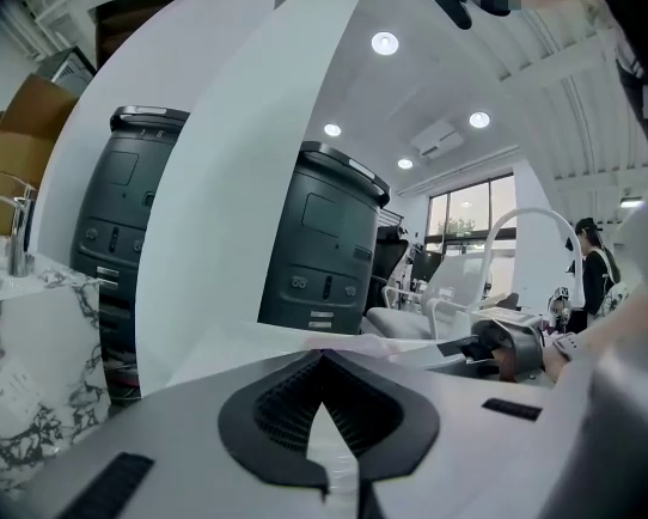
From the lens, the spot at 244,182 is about 10.2 inches away.
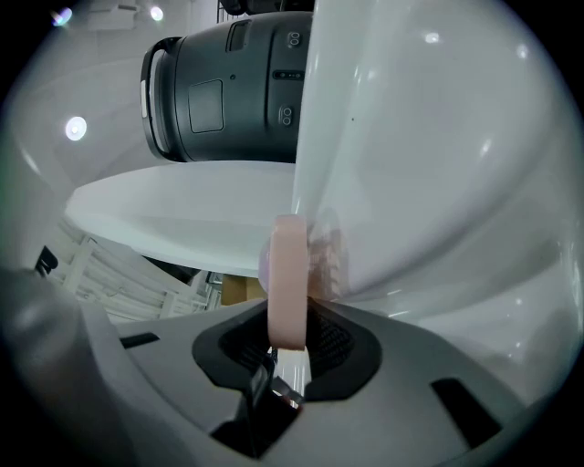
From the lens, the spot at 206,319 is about 2.4 inches away.
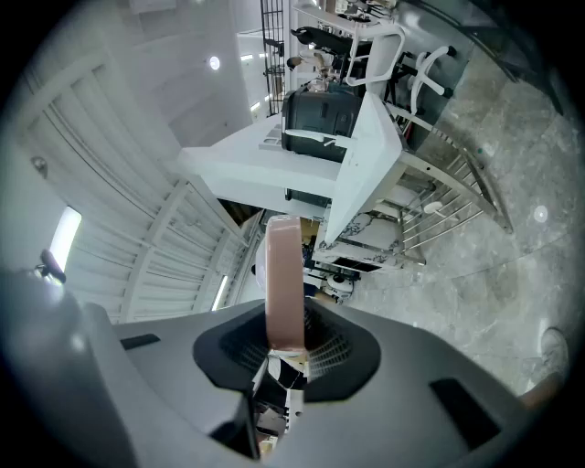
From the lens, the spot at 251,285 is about 163.5 inches away.
